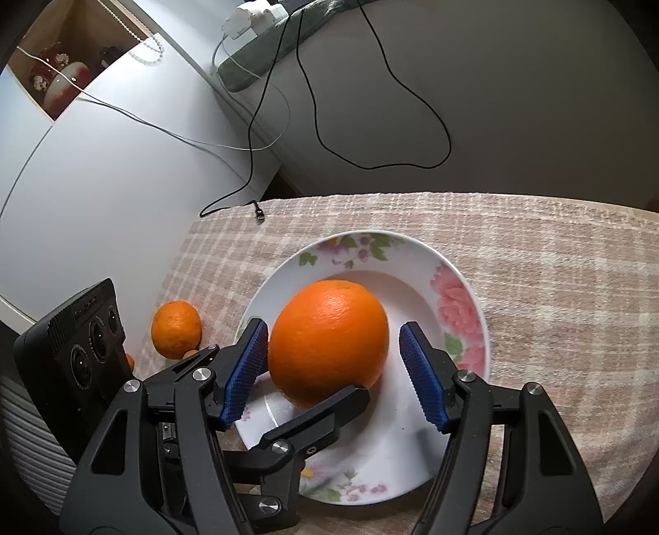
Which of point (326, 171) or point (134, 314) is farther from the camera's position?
point (326, 171)

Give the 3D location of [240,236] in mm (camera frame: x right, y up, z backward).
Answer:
(-122, 33, -326)

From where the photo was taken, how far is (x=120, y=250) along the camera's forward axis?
1.153 feet

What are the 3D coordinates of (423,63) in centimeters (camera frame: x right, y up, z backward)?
(14.1, 30.1, -28.3)

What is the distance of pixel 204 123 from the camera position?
0.456 meters

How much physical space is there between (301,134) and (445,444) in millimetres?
579

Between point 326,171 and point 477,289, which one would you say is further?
point 326,171

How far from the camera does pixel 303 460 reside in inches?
3.19

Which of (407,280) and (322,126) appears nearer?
(407,280)

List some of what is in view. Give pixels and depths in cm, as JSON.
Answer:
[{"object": "white floral plate", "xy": [461, 313], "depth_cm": 11.8}, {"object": "smaller orange", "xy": [176, 329], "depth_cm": 23.6}, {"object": "large orange", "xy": [330, 338], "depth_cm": 10.6}]

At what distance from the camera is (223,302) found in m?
0.274

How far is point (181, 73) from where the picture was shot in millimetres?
375

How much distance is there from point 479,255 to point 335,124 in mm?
421

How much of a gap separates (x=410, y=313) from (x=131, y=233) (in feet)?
1.589

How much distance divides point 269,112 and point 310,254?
1.474 ft

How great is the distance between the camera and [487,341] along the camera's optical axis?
3.92 inches

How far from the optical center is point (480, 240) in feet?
0.526

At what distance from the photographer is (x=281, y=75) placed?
1.248 ft
